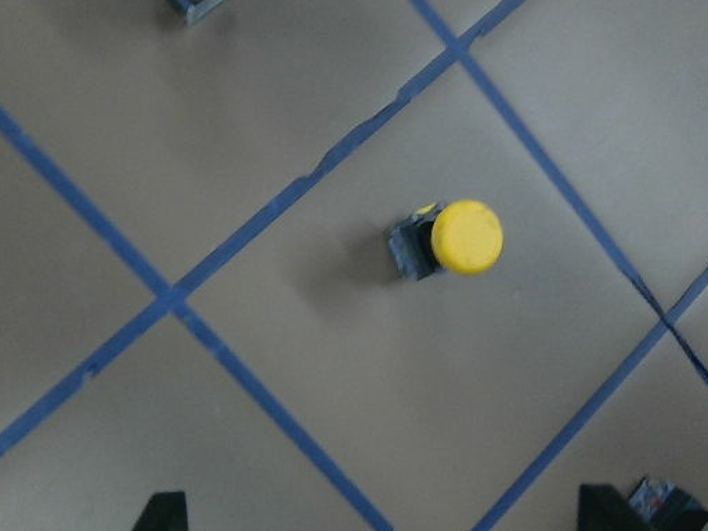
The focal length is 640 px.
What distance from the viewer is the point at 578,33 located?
0.44m

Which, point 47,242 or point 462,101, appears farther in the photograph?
point 462,101

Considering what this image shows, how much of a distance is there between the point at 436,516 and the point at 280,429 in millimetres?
116

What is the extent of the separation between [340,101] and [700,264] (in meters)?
0.29

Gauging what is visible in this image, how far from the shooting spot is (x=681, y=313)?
463 mm

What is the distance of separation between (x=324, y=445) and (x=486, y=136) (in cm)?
22.0

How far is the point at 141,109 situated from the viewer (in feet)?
1.16

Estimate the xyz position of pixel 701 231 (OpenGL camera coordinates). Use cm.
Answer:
(25.0, 2.4, -47.1)

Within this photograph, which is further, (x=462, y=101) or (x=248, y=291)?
(x=462, y=101)

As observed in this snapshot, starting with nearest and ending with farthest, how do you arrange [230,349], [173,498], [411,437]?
[173,498], [230,349], [411,437]

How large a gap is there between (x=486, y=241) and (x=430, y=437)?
0.466 ft

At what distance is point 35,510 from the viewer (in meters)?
0.33

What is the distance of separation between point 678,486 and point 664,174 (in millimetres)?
212

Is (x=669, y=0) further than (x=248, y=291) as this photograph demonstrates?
Yes

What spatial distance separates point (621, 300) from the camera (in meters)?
0.45

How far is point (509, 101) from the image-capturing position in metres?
0.43

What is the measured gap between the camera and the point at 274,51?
378 millimetres

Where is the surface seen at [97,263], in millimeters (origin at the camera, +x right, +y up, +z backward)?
(-139, 1, -345)

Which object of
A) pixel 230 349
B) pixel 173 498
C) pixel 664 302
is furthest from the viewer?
pixel 664 302

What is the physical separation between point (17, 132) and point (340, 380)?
8.90 inches

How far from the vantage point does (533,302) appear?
0.43 metres

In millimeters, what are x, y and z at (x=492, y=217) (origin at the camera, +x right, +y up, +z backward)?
(71, 24, -331)

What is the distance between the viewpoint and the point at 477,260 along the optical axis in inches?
12.86
